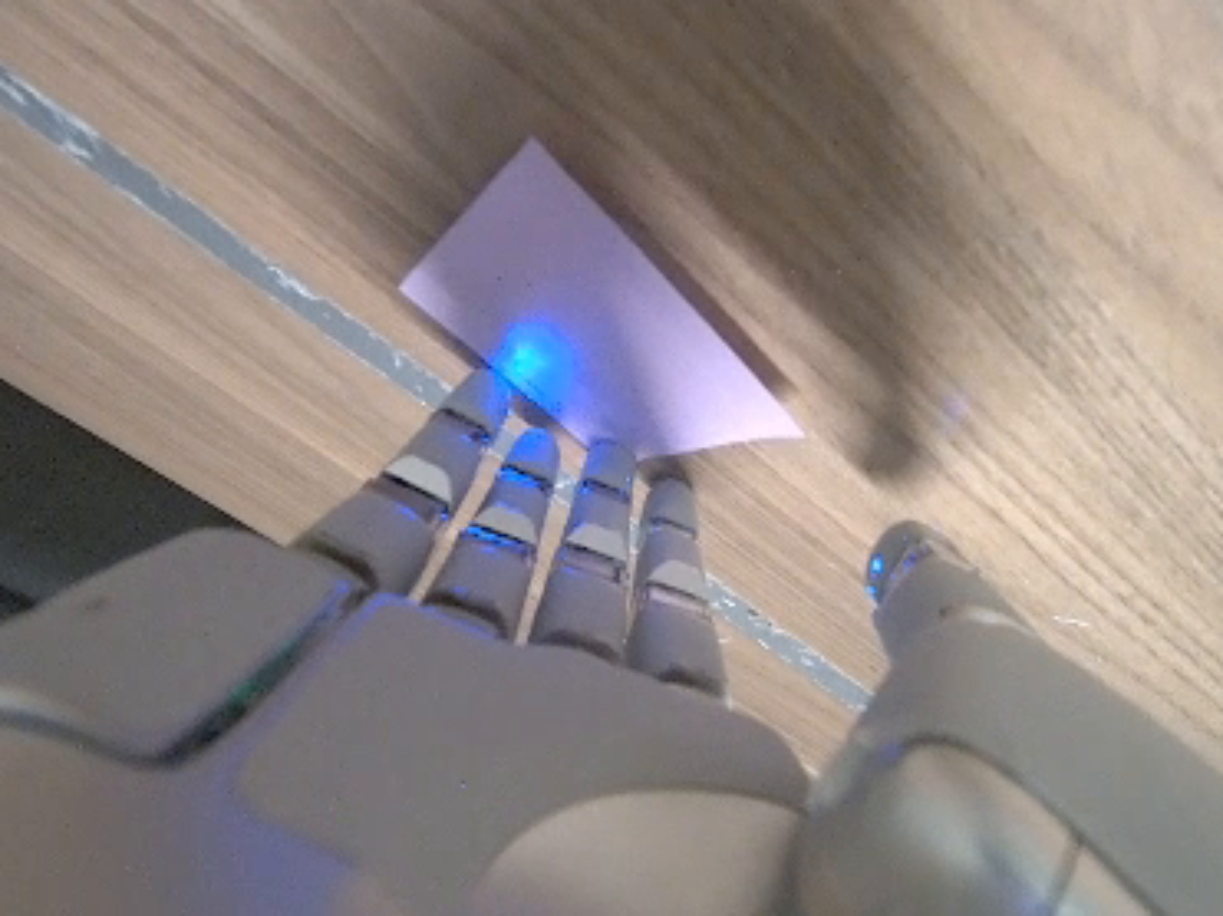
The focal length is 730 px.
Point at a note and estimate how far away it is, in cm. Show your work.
Location: (575, 311)
Edges: (465, 213), (703, 450)
Size in pixels = √((703 − 465)² + (450 − 213)²) = 336 px
Real size ≈ 5.8 cm
Distance from the camera = focal length × real size ÷ size in pixels = 730 × 5.8 ÷ 336 = 12.6 cm
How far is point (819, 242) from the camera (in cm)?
10.0
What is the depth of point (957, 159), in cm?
8.6
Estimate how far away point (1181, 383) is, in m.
0.10
